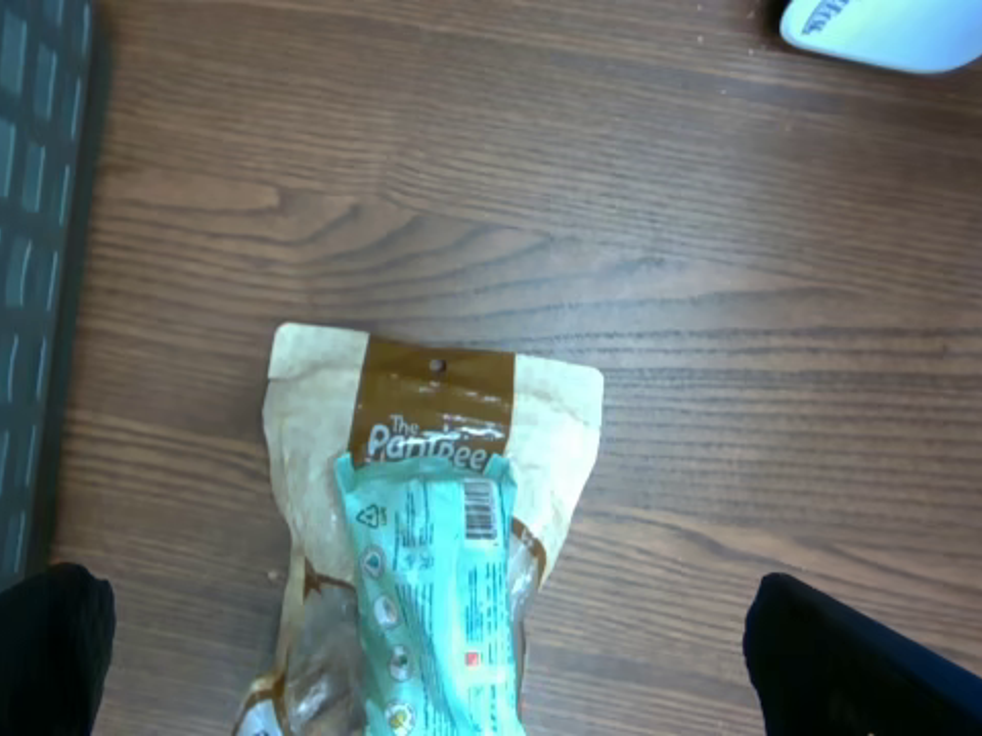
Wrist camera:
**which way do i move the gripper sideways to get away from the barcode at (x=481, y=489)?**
left

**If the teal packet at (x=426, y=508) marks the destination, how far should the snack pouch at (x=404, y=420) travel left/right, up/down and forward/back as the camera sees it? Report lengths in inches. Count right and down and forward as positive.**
[0.4, 1.3, -0.9]

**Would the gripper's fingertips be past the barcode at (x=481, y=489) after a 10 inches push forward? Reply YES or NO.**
YES.

